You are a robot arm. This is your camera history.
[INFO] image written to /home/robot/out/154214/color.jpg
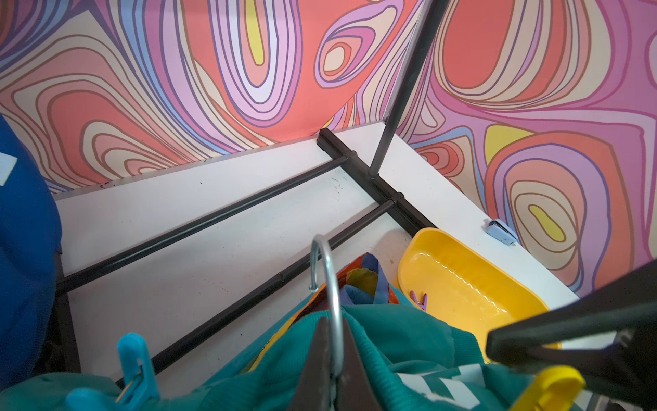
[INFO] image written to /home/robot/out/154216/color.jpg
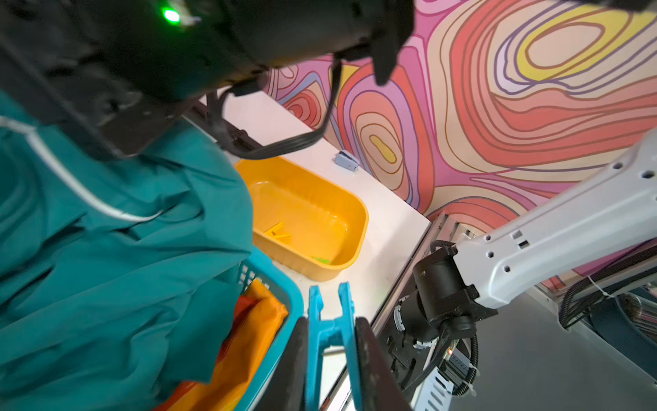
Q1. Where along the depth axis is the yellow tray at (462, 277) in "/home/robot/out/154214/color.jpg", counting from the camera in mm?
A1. 439 millimetres.

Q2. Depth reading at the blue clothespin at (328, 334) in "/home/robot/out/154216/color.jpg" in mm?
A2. 82 millimetres.

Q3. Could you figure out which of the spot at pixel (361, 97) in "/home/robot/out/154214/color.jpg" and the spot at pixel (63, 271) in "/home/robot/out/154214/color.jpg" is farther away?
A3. The spot at pixel (361, 97) in "/home/robot/out/154214/color.jpg".

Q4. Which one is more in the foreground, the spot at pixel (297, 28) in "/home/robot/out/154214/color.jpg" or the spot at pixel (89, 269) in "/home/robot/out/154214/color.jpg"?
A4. The spot at pixel (89, 269) in "/home/robot/out/154214/color.jpg".

